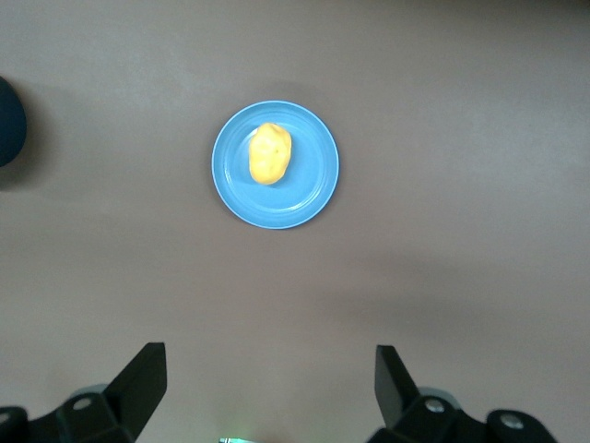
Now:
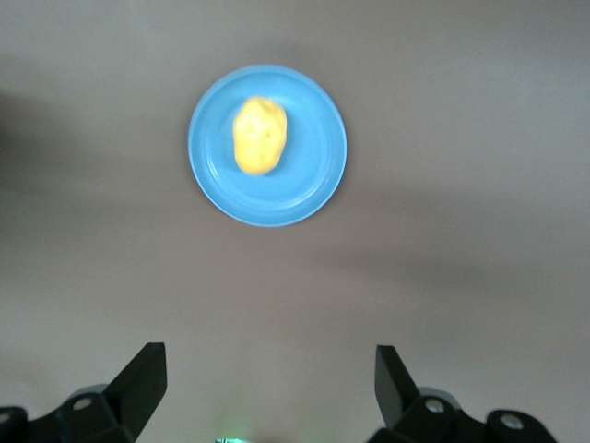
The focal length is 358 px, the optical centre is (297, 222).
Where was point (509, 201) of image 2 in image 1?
[473, 211]
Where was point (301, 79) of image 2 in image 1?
[303, 111]
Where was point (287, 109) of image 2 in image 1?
[291, 134]
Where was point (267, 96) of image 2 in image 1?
[276, 123]
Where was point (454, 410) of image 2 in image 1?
on the gripper
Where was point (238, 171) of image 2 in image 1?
[250, 182]
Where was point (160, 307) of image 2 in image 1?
[176, 304]
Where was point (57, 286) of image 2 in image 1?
[87, 283]
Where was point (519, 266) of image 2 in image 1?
[486, 268]
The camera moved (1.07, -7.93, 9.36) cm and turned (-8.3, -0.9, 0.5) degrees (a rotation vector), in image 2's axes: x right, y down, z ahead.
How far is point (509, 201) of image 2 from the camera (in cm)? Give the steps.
In image 1: (473, 211)
Lens distortion: small
With the camera's turn undone = (473, 211) rotated by (8.3, 0.9, -0.5) degrees = (483, 157)
Parallax in y = 157 - 201 = -44 px
Pixels from centre = 157 - 222 = -65 px
Depth = (focal length * move down - pixels from centre * move ahead) / parallax = (358 * (-7.93) - (-65) * 9.36) / (-44) = (-2838.94 - (-608.4)) / (-44) = -2230.54 / (-44) = 50.7 cm
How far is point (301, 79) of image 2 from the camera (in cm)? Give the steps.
In image 1: (303, 111)
Lens distortion: small
With the camera's turn undone = (303, 111) rotated by (8.3, 0.9, -0.5) degrees = (308, 51)
Parallax in y = 51 - 79 = -28 px
Pixels from centre = 51 - 222 = -171 px
Depth = (focal length * move down - pixels from centre * move ahead) / parallax = (358 * (-7.93) - (-171) * 9.36) / (-28) = (-2838.94 - (-1600.56)) / (-28) = -1238.38 / (-28) = 44.2 cm
